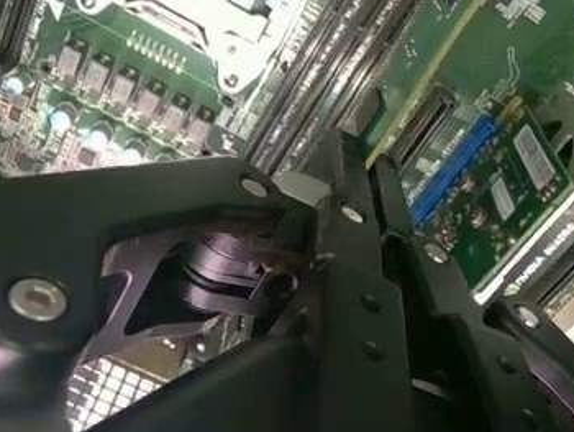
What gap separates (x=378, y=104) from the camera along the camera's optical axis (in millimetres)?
171

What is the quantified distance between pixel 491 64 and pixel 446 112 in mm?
23

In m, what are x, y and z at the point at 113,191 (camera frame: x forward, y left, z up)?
(0.098, 0.026, 0.004)

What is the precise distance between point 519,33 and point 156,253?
0.540 feet

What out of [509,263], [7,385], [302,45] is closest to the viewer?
[7,385]

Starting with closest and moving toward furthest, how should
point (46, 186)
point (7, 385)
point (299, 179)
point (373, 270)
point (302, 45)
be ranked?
point (7, 385)
point (46, 186)
point (373, 270)
point (299, 179)
point (302, 45)

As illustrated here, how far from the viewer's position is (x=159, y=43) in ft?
0.756

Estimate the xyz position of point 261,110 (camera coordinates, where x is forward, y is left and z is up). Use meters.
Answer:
(0.239, 0.009, 0.039)

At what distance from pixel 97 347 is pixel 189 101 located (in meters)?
0.157

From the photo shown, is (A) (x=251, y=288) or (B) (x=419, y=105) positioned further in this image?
(B) (x=419, y=105)

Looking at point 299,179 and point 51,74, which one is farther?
point 51,74

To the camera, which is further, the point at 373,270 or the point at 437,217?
the point at 437,217

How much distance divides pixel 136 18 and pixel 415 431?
189mm

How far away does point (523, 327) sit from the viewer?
0.387 feet

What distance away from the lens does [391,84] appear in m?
0.170

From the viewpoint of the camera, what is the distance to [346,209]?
0.129m

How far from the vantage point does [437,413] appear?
92 millimetres

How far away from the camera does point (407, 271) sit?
12.5cm

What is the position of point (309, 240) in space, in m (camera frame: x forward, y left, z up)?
(0.122, -0.004, -0.005)

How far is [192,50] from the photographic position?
0.230 m

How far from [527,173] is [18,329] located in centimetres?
15.6

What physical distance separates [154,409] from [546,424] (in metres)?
0.052

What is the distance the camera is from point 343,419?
7.2 centimetres
